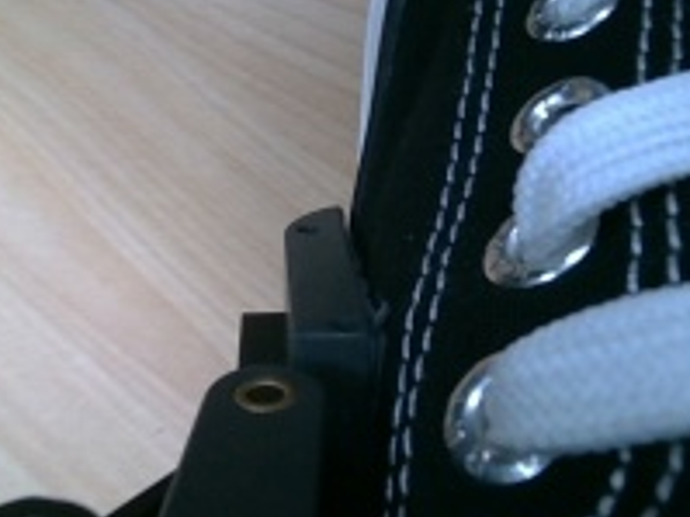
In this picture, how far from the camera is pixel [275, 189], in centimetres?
roughly 16.0 cm
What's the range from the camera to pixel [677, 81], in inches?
roughly 2.8 in
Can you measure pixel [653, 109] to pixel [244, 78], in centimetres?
roughly 11.0 cm
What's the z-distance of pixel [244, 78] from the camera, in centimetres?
roughly 16.5 cm
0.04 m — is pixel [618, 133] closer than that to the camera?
no
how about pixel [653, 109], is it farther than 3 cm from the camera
yes
